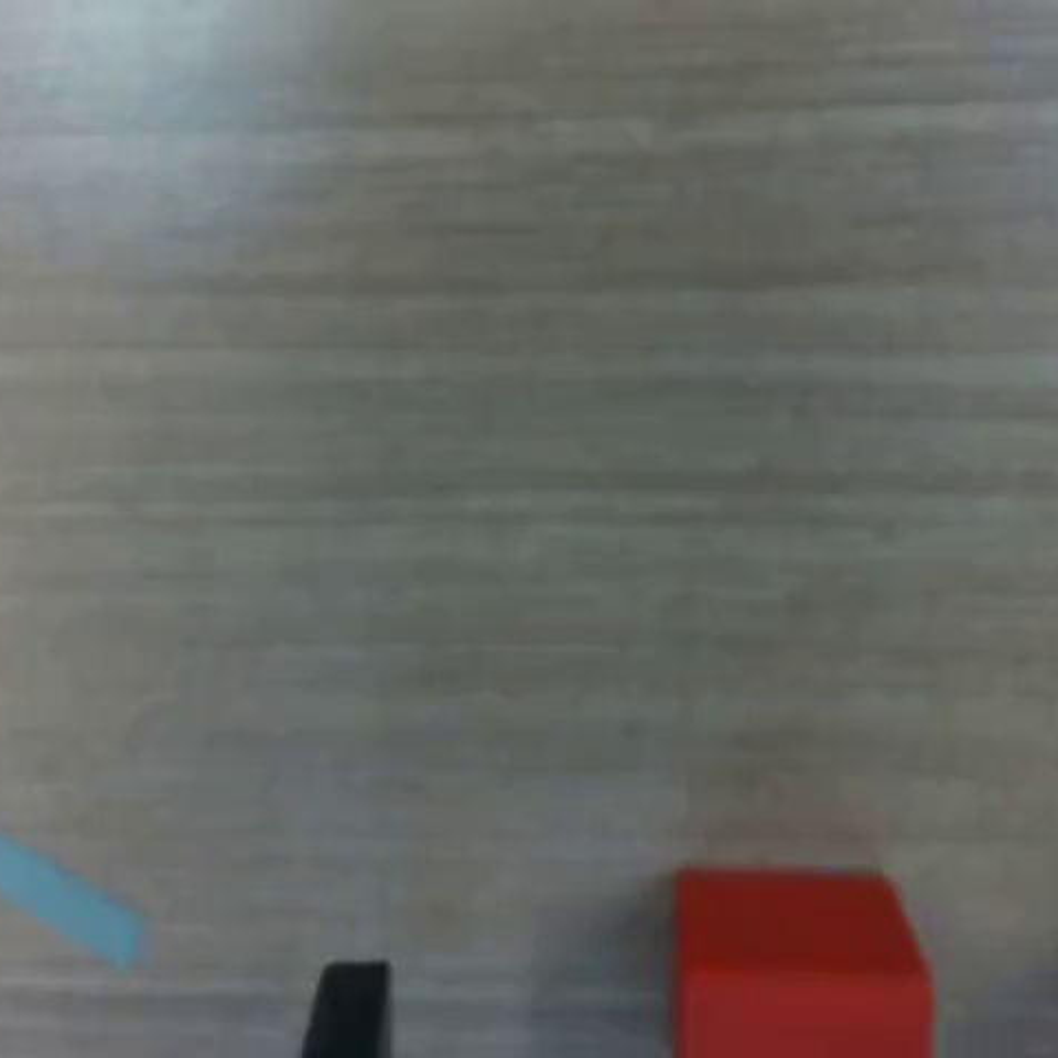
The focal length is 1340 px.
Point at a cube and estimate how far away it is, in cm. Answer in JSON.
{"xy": [801, 964], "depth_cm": 13.9}
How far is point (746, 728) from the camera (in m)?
0.159
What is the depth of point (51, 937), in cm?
17.2
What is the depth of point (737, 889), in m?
0.157
